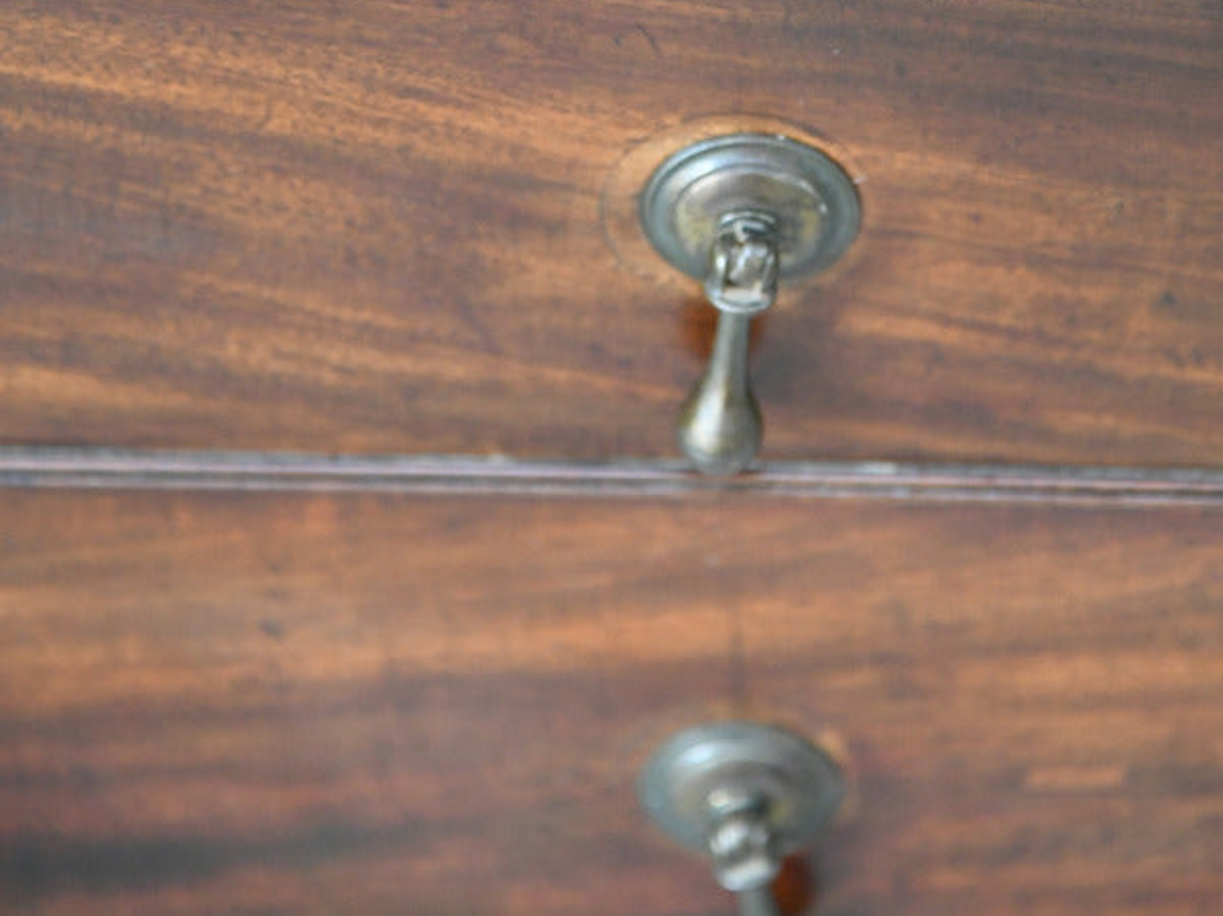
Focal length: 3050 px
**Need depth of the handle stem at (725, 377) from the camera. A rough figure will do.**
53 cm or so.

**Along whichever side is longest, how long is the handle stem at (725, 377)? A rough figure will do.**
4 cm, roughly.

